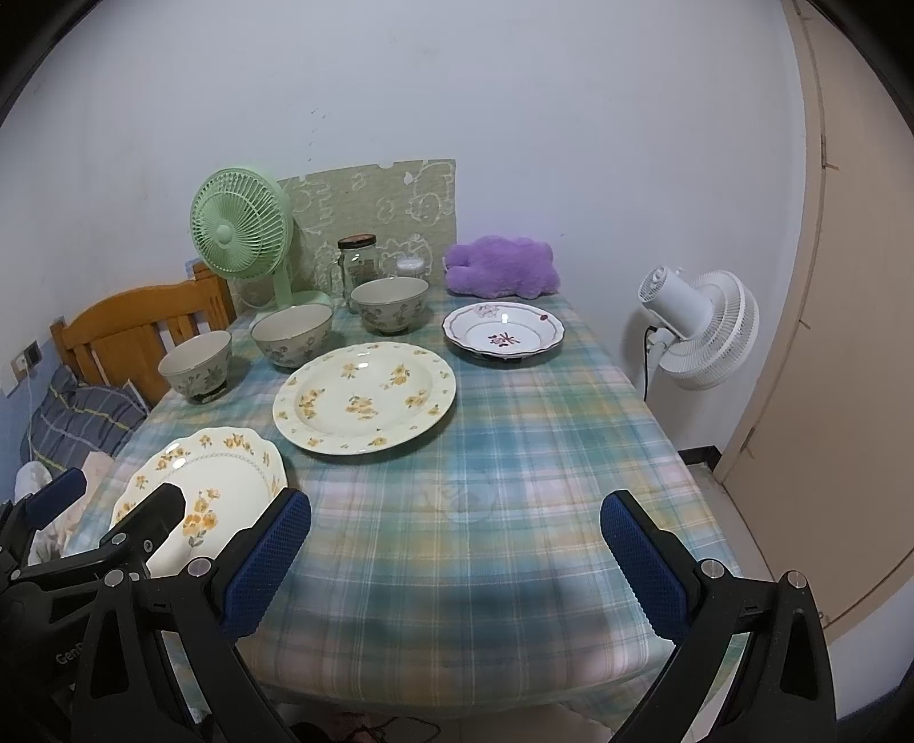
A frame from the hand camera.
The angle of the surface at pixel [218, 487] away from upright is 84 deg.
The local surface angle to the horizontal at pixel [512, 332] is 6 deg.
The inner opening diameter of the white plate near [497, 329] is 16 centimetres.
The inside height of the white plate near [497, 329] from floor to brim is 3 centimetres.
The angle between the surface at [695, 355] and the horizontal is 63 deg.
